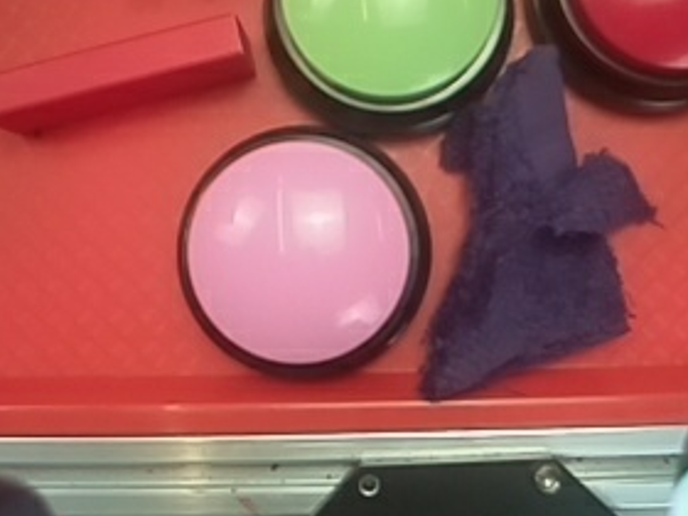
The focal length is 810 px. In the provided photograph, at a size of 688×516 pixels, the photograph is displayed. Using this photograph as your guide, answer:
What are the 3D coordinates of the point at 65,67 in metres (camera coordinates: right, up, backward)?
(-0.091, 0.062, -0.265)

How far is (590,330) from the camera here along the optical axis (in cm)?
27.3

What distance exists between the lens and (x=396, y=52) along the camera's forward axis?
259mm

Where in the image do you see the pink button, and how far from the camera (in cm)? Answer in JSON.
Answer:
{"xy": [305, 249], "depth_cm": 26.1}

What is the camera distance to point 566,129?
0.270 m

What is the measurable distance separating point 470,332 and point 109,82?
0.144 metres

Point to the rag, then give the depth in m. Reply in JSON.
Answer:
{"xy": [539, 232], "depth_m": 0.261}

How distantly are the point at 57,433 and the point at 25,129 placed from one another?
10.6 centimetres

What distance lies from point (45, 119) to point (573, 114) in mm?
185

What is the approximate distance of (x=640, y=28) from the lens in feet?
0.848

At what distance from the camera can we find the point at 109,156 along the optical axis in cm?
29.2

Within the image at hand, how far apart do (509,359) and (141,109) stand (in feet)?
0.514

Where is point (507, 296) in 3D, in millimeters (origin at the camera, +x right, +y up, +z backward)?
(54, -13, -266)

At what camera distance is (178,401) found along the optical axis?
280 mm

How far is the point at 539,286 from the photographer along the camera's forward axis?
268 millimetres

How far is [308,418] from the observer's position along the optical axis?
0.911 ft

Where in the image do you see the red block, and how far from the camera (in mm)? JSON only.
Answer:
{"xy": [116, 77], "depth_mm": 264}
